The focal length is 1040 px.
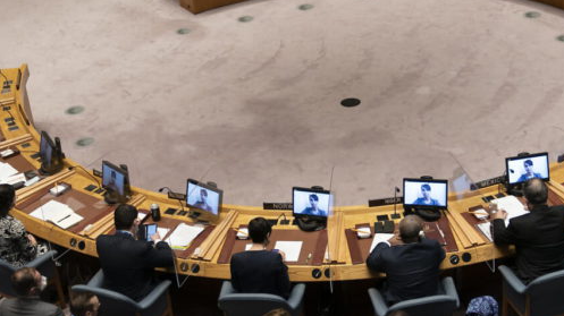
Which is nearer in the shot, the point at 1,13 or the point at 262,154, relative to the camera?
the point at 262,154

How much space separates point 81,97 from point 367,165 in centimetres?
384

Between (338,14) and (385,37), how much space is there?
1.11 metres

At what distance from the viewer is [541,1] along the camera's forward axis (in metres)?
13.9

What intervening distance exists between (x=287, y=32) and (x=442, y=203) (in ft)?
19.5

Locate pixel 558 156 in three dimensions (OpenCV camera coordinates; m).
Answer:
(2.65, -0.01, 9.78)

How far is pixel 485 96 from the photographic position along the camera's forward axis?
1160 cm

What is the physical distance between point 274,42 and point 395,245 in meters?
6.15

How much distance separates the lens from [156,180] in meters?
10.7

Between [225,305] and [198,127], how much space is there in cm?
429

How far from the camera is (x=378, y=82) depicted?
12.2 metres

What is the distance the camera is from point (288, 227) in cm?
846

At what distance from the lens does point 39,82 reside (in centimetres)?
1288

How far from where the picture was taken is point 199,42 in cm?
1363

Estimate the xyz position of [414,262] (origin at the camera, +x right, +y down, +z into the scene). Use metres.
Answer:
(0.96, 0.76, 7.49)

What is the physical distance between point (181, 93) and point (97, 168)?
1955 millimetres

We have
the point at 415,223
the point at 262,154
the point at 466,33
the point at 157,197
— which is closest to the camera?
the point at 415,223

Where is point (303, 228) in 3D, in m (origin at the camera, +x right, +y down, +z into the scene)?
(0.18, 0.56, 8.37)

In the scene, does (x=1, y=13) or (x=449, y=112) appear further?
(x=1, y=13)

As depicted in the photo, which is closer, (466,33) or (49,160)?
(49,160)

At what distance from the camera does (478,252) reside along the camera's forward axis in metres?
7.86

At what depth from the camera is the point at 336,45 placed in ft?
43.5

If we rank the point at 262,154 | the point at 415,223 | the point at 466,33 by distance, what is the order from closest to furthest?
the point at 415,223
the point at 262,154
the point at 466,33
